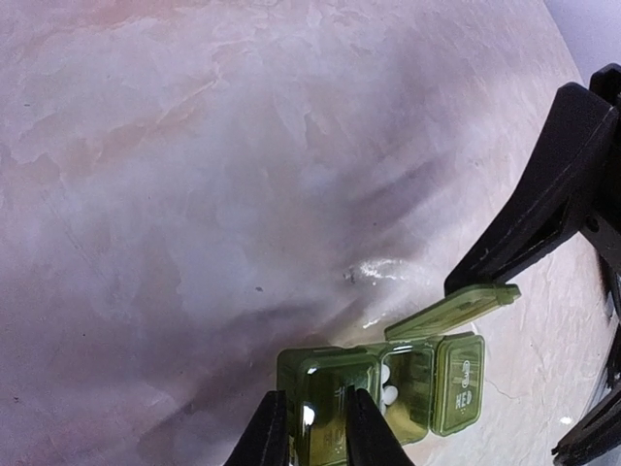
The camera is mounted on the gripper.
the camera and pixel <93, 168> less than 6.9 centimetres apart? No.
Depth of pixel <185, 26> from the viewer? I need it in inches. 4.2 inches.
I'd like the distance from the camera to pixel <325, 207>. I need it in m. 0.127 metres.
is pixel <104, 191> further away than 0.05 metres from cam Yes.
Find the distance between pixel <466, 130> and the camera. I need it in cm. 17.9 centimetres.
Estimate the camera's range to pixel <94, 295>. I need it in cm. 8.6 centimetres.
